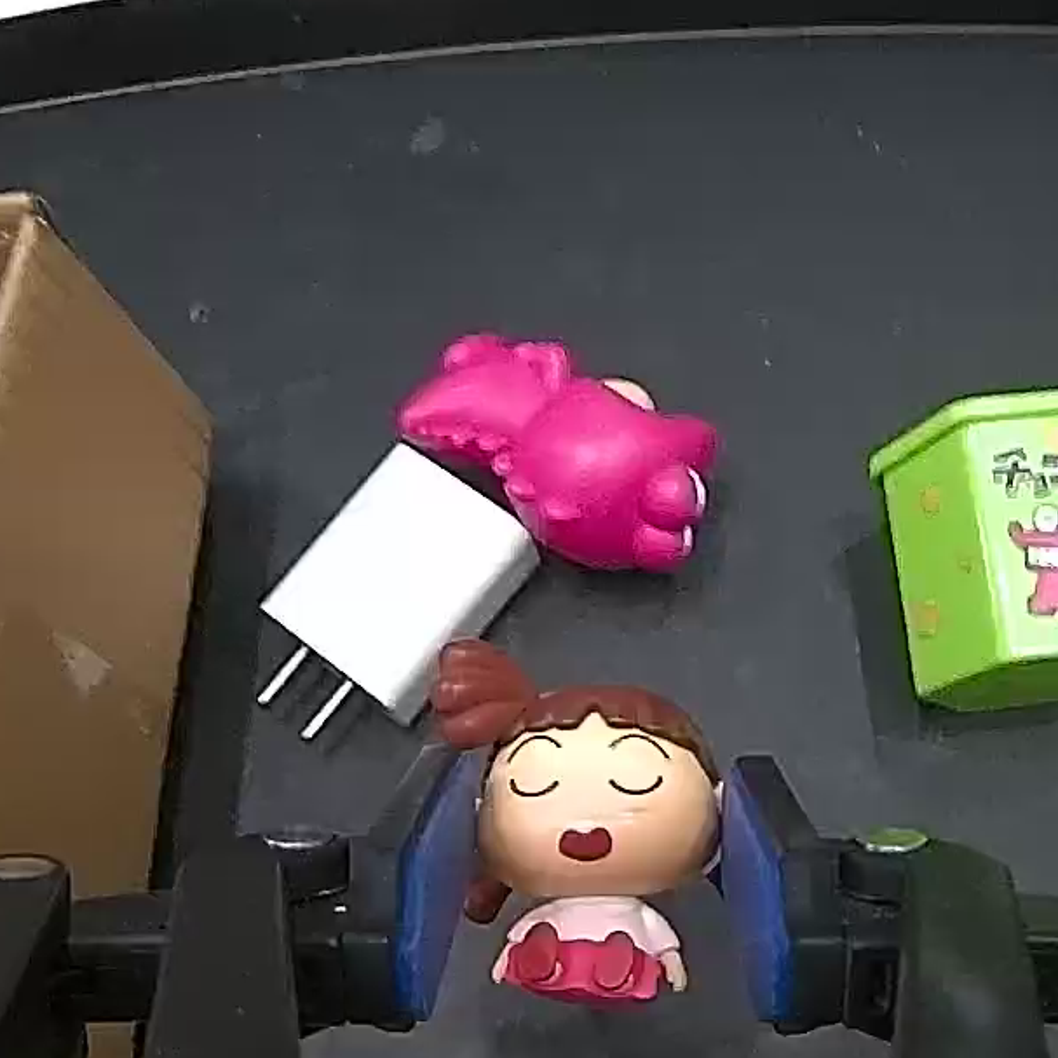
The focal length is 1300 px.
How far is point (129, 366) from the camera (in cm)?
23.6
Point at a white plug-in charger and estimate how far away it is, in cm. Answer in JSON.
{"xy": [400, 610], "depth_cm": 26.1}
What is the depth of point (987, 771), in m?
0.254
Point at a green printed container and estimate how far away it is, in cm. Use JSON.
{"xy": [1027, 549], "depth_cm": 22.5}
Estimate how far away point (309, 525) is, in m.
0.291
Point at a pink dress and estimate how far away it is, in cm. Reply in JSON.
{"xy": [586, 820], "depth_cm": 12.7}
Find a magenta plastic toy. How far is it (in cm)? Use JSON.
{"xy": [565, 454], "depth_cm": 25.7}
